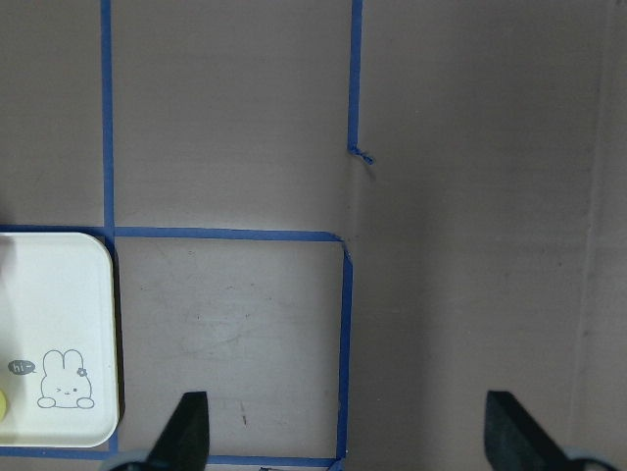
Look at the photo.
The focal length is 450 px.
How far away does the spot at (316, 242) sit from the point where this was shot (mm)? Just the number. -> 456
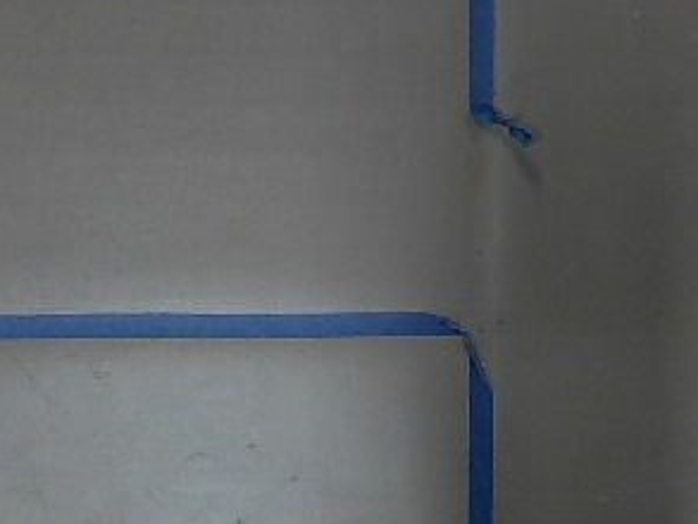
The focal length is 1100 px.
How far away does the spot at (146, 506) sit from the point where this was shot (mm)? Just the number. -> 465
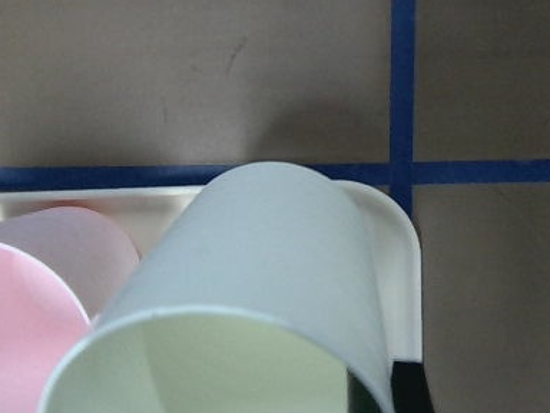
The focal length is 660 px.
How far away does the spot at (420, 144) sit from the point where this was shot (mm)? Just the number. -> 277
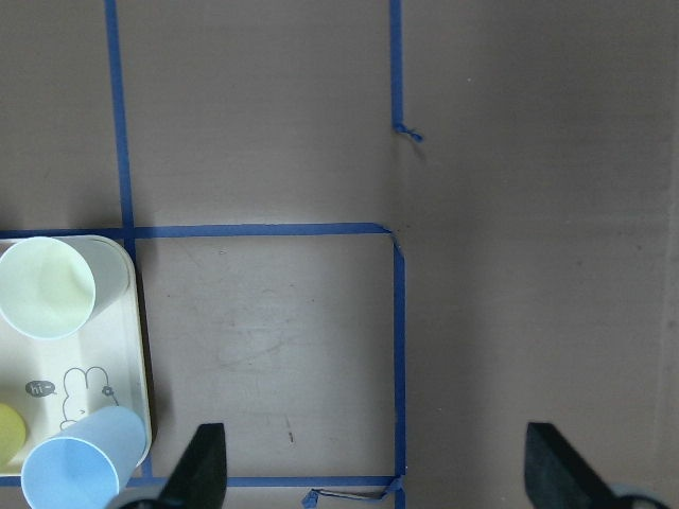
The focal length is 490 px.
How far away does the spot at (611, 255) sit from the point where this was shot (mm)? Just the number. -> 435
